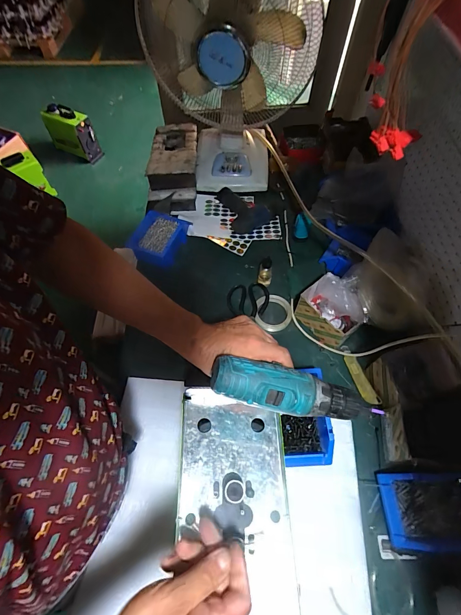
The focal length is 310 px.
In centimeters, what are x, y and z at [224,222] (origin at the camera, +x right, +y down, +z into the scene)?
(-1.8, -26.2, 95.6)

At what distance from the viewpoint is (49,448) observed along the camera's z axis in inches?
10.82

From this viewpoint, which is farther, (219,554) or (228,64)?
(228,64)

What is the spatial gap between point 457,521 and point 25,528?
0.69m

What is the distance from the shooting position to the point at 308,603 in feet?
1.70

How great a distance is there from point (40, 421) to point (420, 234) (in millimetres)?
844

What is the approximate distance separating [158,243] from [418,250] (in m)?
0.66

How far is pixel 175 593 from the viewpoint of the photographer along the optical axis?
0.875 ft

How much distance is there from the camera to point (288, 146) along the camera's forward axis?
3.694 ft

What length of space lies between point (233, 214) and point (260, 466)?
743 millimetres

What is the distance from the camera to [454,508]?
0.58m

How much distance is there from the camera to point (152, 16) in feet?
2.73

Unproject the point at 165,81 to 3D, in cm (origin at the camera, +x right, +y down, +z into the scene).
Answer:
(-16.1, -56.4, 76.9)

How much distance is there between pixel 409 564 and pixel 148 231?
36.58 inches

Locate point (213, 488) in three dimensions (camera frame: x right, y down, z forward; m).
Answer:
(-0.022, 0.234, 0.399)

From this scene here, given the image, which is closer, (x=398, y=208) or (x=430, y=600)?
(x=430, y=600)

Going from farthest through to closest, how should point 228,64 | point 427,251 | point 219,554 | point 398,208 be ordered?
1. point 398,208
2. point 427,251
3. point 228,64
4. point 219,554

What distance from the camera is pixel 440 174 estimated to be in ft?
2.27

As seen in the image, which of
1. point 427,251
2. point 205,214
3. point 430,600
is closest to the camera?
point 430,600

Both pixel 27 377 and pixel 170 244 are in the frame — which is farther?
pixel 170 244

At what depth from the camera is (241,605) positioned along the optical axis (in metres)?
0.28

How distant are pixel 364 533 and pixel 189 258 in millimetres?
728

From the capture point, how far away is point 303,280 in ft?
2.71
